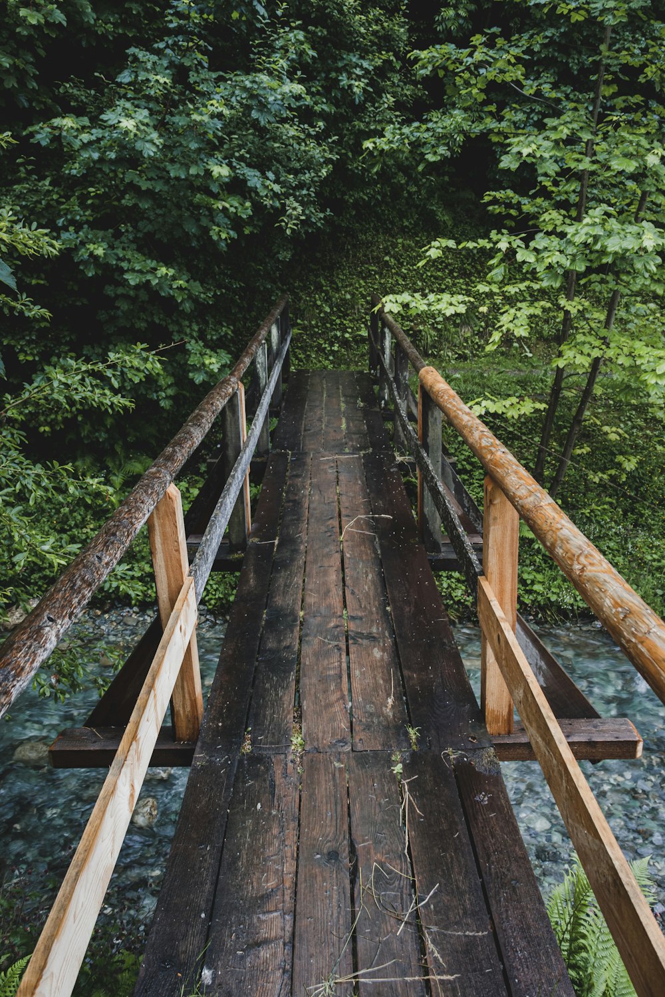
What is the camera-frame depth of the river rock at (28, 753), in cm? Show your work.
Edges: (13, 754), (48, 753)
Real size parallel to the image plane ~ 26.3 cm
Apparent size = sqrt((48 - 13)**2 + (754 - 753)**2) = 35 px
Focal length ~ 590 px
Depth = focal length * real size / apparent size = 590 * 26.3 / 35 = 443.3 cm
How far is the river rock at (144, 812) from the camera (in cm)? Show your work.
Edges: (144, 798), (144, 828)
Real size parallel to the image plane ~ 20.5 cm
Apparent size = 828 - 798 = 30 px
Depth = focal length * real size / apparent size = 590 * 20.5 / 30 = 403.2 cm
